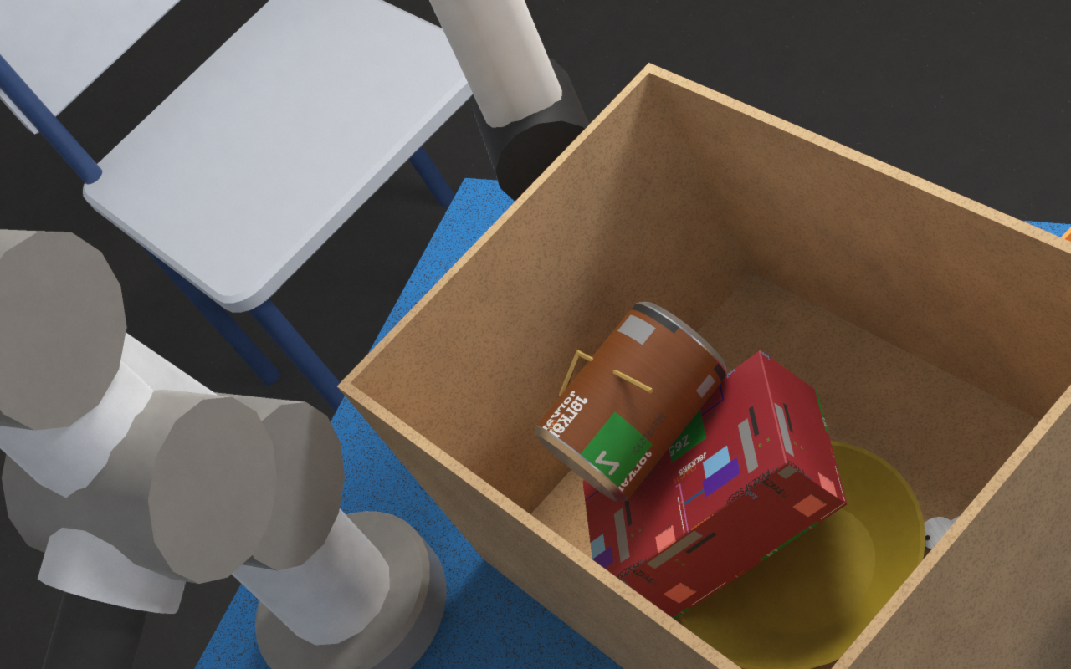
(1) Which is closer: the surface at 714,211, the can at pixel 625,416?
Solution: the can at pixel 625,416
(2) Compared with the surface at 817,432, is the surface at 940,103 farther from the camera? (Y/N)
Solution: Y
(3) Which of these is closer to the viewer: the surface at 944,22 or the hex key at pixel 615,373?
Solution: the hex key at pixel 615,373
